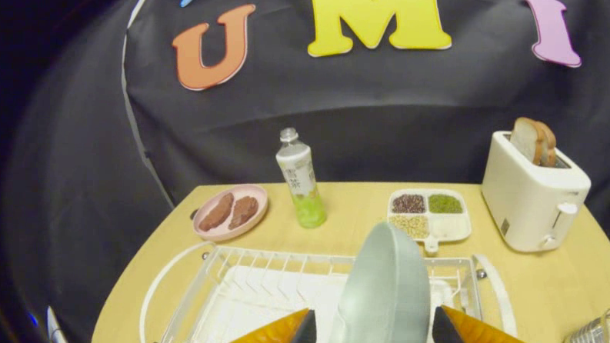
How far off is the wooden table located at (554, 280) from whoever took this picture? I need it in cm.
In camera coordinates, the wooden table located at (554, 280) has a depth of 20.7 centimetres.
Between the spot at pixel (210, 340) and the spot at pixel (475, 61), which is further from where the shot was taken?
Checking the spot at pixel (475, 61) against the spot at pixel (210, 340), the farther from the camera turns out to be the spot at pixel (475, 61).
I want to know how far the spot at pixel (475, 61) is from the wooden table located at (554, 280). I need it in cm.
The distance of the spot at pixel (475, 61) from the wooden table located at (554, 280) is about 57.8 centimetres.
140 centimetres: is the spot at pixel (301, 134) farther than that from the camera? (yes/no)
No.
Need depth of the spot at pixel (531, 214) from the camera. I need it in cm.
Judging by eye, the spot at pixel (531, 214) is 25.3 centimetres from the camera.
